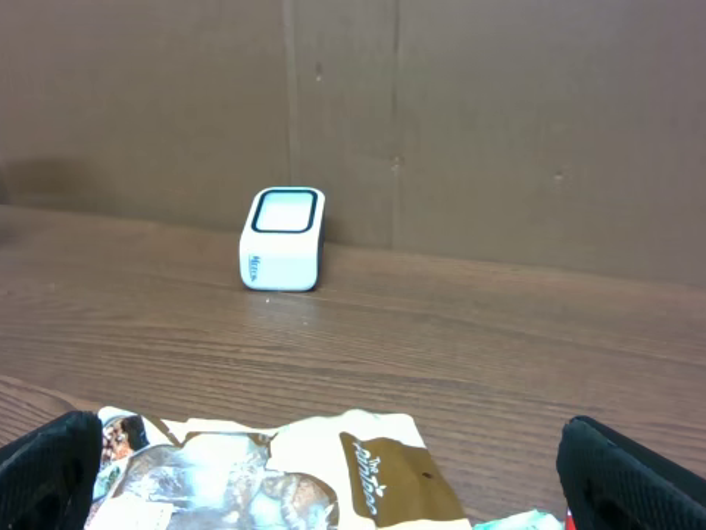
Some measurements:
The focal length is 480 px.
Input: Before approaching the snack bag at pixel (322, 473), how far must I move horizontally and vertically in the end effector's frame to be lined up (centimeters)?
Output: 0.7 centimeters to the left, then 15.9 centimeters down.
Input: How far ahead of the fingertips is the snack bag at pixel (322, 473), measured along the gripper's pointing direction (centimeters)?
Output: Roughly 13.3 centimeters.
